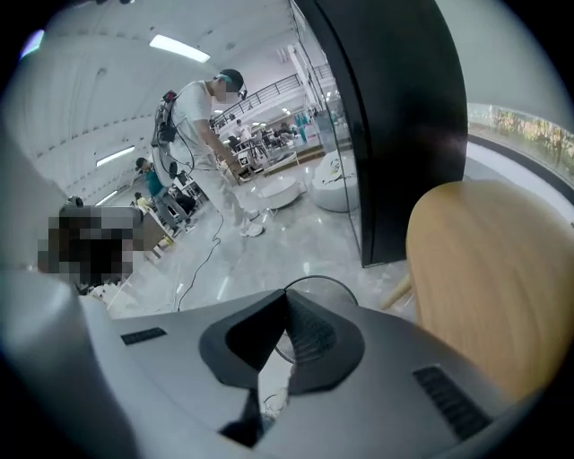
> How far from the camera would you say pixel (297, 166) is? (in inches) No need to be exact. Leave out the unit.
105
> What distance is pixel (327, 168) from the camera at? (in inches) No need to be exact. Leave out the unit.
50
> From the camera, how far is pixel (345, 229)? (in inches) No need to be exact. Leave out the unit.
33
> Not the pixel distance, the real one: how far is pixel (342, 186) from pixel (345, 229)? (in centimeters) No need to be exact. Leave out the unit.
27
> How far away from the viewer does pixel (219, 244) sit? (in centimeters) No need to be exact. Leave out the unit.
132
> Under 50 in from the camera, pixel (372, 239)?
Yep.
